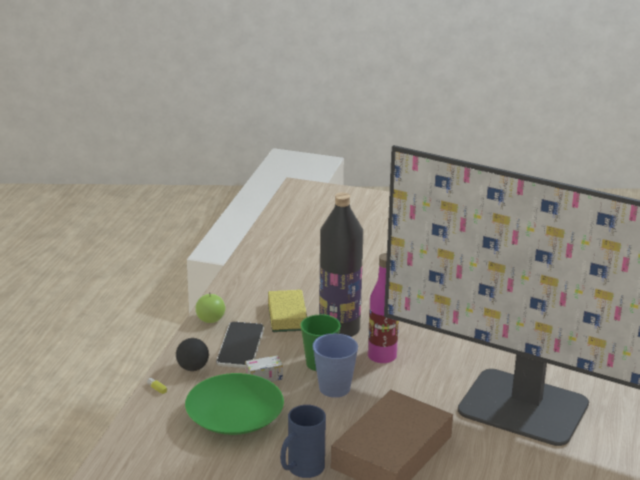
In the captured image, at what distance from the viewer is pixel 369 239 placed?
115.20 inches

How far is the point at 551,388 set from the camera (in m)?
2.40

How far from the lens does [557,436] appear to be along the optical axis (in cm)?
226.5

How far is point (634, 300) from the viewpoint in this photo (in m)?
2.14

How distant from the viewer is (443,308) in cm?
233.7

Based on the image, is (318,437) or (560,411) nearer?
(318,437)

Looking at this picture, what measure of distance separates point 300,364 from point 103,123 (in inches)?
101.58

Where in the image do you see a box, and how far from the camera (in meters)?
(392,439), 2.183 meters

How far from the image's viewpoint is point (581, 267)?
2.16 meters

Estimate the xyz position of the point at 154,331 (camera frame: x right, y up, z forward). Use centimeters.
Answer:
(-54.1, -29.9, 402.1)

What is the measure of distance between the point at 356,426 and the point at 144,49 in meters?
2.77

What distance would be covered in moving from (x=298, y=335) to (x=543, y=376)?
529 mm

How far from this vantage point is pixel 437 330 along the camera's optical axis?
236.7 cm

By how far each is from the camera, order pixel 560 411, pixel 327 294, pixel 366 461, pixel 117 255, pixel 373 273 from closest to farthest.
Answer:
1. pixel 366 461
2. pixel 560 411
3. pixel 327 294
4. pixel 373 273
5. pixel 117 255

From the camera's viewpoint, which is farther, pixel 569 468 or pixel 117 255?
pixel 117 255

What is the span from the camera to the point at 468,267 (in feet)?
7.45

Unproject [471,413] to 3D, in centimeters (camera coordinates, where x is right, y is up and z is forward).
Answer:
(28.6, -32.7, 232.2)

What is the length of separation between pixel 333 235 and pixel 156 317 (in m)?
1.77

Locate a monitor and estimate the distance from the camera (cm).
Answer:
(516, 282), 223.5 cm
